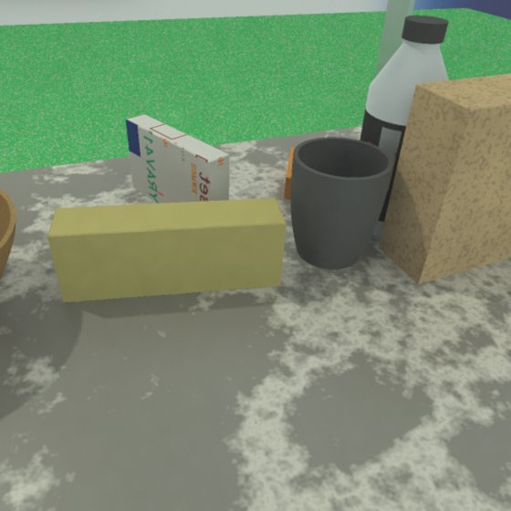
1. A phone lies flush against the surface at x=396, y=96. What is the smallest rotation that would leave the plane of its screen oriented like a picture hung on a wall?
29°
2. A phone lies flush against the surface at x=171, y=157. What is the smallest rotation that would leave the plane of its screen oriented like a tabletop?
90°
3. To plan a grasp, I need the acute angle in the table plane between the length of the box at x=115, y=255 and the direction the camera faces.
79°
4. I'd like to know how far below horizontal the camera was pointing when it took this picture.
36°
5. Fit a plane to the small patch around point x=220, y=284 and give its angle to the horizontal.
90°
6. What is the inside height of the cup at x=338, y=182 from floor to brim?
3.1 inches
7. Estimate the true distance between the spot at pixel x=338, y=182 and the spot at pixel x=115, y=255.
6.1 inches
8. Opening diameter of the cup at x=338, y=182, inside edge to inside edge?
2.5 inches
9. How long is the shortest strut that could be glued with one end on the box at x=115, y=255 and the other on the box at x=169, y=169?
1.4 inches
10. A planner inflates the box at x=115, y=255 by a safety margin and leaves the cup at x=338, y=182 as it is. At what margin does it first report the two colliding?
0.5 inches
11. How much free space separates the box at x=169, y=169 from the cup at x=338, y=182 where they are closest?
2.0 inches
